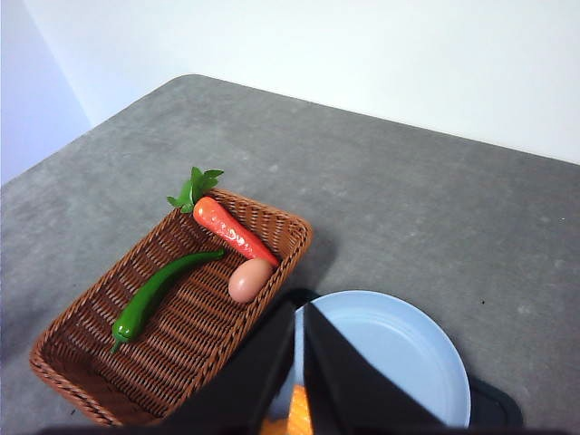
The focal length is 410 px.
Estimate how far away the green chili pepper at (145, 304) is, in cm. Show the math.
Physical size: about 14.5 cm
Edge pixels: (112, 336), (203, 251)
Apparent size = sqrt((203 - 112)^2 + (336 - 251)^2) = 125 px
Distance = focal length * physical size / apparent size = 410 * 14.5 / 125 = 47.6 cm
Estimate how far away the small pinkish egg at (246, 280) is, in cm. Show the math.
Physical size: about 5.8 cm
Edge pixels: (232, 299), (264, 260)
Apparent size = sqrt((264 - 232)^2 + (299 - 260)^2) = 50 px
Distance = focal length * physical size / apparent size = 410 * 5.8 / 50 = 47.6 cm
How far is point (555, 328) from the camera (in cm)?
43.6
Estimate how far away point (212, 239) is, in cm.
57.6
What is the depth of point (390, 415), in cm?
6.7
